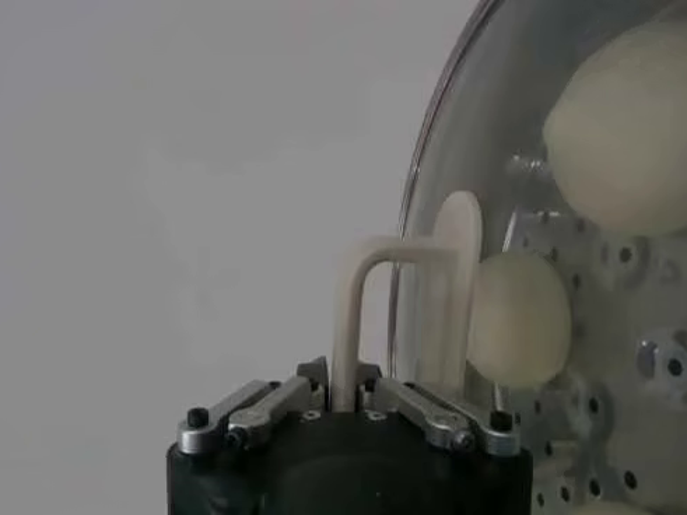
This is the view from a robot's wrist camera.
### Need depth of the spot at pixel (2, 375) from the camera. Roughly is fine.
roughly 451 mm

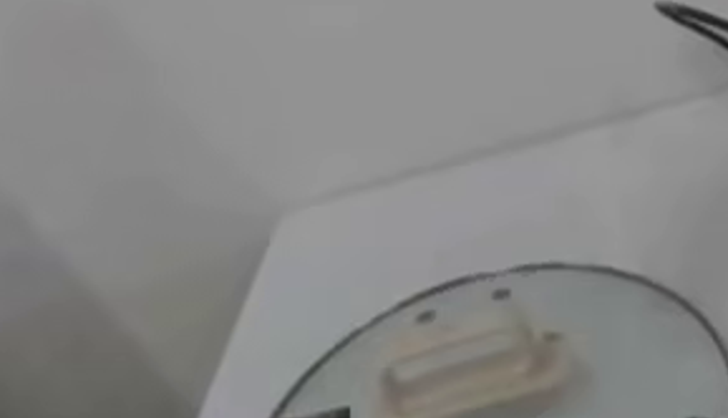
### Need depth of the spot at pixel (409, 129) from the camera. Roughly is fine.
roughly 742 mm

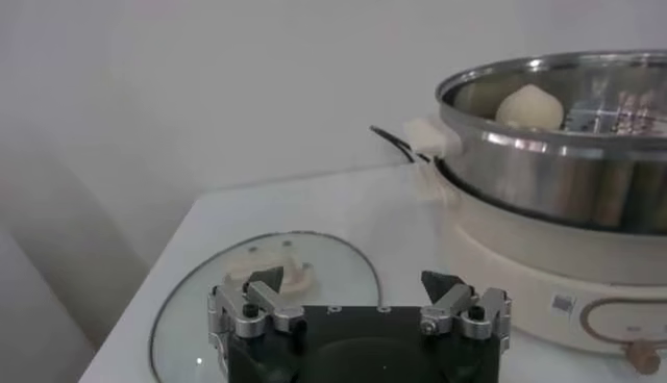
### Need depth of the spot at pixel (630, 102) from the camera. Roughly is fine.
roughly 417 mm

